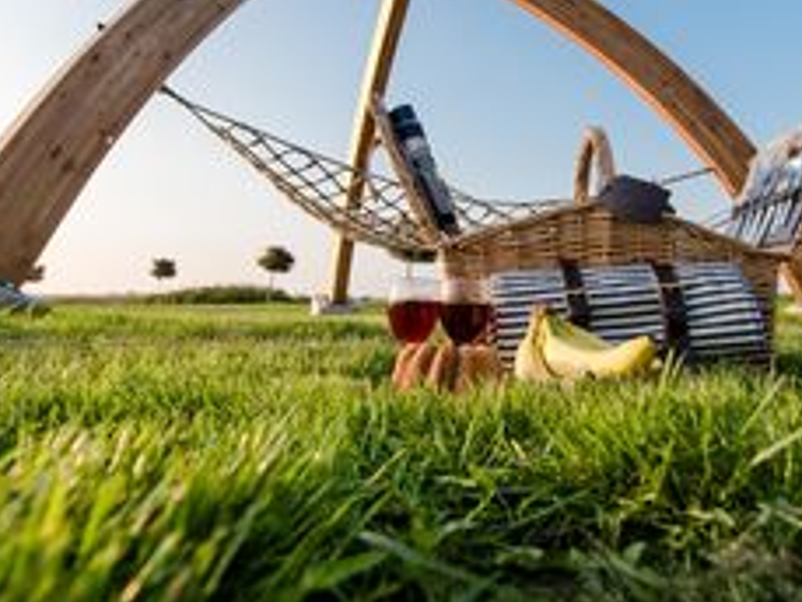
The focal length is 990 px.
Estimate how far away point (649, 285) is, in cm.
125.5
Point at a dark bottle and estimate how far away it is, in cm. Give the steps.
Position in the image: (425, 166)
Edge pixels: (397, 106), (453, 232)
Apparent size = sqrt((453 - 397)^2 + (232 - 106)^2) = 138 px
Actual size: about 21.7 cm
Depth = focal length * actual size / apparent size = 990 * 21.7 / 138 = 155.7 cm
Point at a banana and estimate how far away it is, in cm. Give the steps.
Position in the image: (576, 351)
Edge pixels: (520, 348), (653, 358)
Apparent size = sqrt((653 - 520)^2 + (358 - 348)^2) = 133 px
Actual size: about 14.2 cm
Depth = focal length * actual size / apparent size = 990 * 14.2 / 133 = 105.7 cm
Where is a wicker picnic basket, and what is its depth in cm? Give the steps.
Position in the image: (604, 236)
Edge pixels: (443, 243), (786, 253)
Apparent size = sqrt((786 - 443)^2 + (253 - 243)^2) = 343 px
Actual size: about 45.7 cm
Depth = focal length * actual size / apparent size = 990 * 45.7 / 343 = 131.9 cm
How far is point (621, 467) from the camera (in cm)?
65.3
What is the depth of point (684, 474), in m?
0.645
